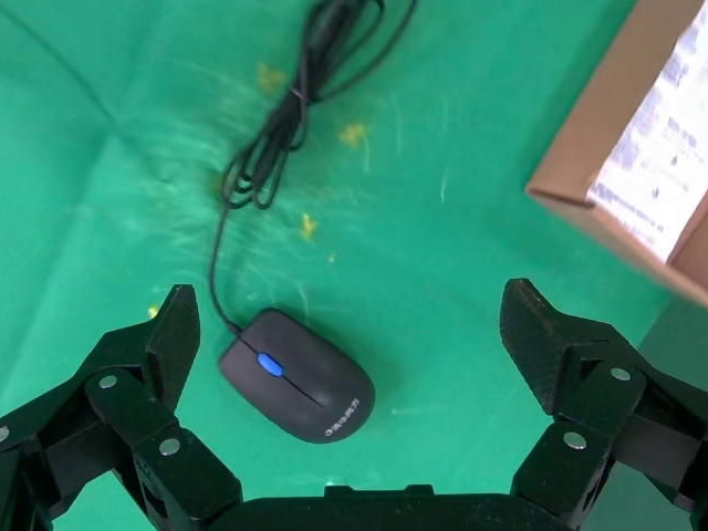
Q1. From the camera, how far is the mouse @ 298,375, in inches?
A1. About 11 in from the camera.

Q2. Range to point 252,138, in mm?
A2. 249 mm or so.

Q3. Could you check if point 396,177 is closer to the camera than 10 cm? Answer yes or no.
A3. no

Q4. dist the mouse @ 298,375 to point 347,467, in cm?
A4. About 11 cm apart.

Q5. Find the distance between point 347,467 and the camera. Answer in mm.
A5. Somewhere near 348 mm.

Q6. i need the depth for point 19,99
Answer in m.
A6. It's 0.20 m away.

